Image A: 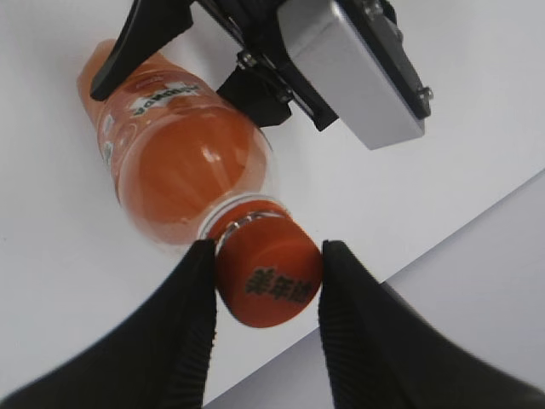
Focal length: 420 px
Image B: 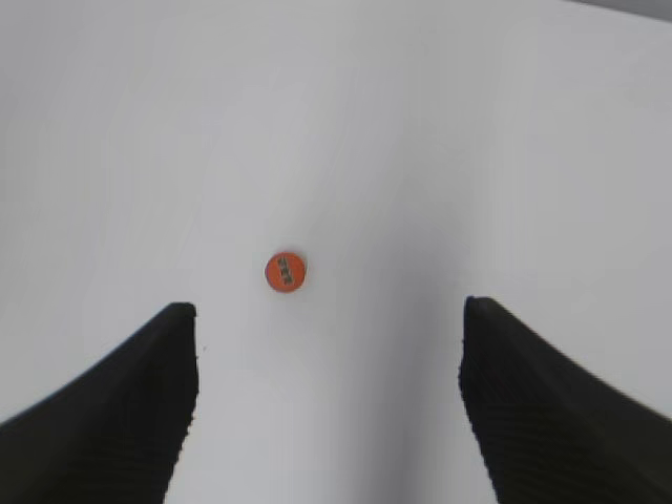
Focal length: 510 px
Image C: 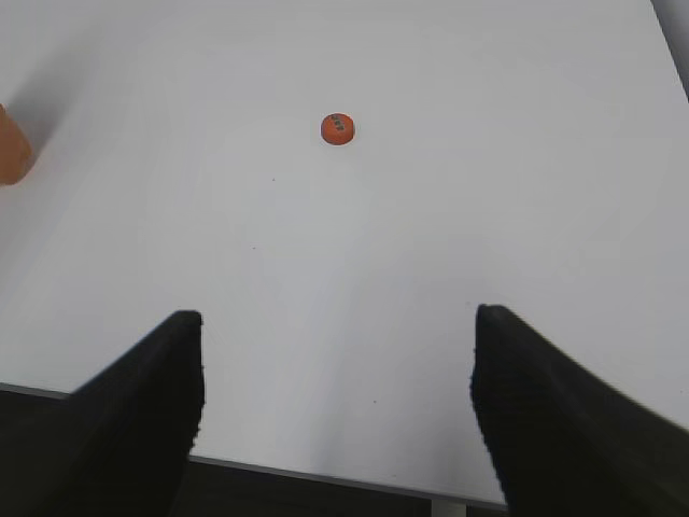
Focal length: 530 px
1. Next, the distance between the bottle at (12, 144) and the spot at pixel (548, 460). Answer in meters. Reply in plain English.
Taking depth into account, the bottle at (12, 144) and the spot at pixel (548, 460) are 0.469 m apart.
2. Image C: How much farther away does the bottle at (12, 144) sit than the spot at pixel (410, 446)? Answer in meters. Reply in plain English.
Depth-wise, the bottle at (12, 144) exceeds the spot at pixel (410, 446) by 0.105 m.
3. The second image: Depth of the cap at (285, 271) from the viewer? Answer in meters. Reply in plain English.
The camera sees the cap at (285, 271) at a depth of 0.374 m.
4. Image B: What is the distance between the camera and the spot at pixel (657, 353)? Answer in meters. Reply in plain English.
The spot at pixel (657, 353) sits 0.390 m from the camera.
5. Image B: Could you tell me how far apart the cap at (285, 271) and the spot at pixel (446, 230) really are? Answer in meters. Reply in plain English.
From the cap at (285, 271) to the spot at pixel (446, 230) it is 0.130 m.
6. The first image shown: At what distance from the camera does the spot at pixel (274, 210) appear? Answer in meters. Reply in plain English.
In camera coordinates, the spot at pixel (274, 210) has a depth of 0.121 m.
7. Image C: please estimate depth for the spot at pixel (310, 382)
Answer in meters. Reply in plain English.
Measured from the camera, the spot at pixel (310, 382) is 0.343 m away.
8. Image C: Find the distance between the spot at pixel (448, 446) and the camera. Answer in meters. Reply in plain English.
The range from the camera to the spot at pixel (448, 446) is 0.323 m.
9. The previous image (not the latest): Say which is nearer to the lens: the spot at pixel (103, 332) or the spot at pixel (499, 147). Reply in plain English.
In the depth comparison of the spot at pixel (103, 332) and the spot at pixel (499, 147), the closer one is the spot at pixel (103, 332).
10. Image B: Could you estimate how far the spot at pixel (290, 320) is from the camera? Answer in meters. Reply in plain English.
Measured from the camera, the spot at pixel (290, 320) is 0.376 m away.
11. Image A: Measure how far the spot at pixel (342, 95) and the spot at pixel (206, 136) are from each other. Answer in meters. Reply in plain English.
A string stretched from the spot at pixel (342, 95) to the spot at pixel (206, 136) would measure 0.060 m.
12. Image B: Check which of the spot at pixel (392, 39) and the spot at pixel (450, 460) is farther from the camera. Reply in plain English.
Of the spot at pixel (392, 39) and the spot at pixel (450, 460), the camera is farther from the spot at pixel (392, 39).
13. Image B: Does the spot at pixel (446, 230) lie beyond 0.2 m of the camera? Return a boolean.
true
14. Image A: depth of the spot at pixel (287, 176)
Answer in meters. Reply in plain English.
The distance between the lens and the spot at pixel (287, 176) is 0.398 m.
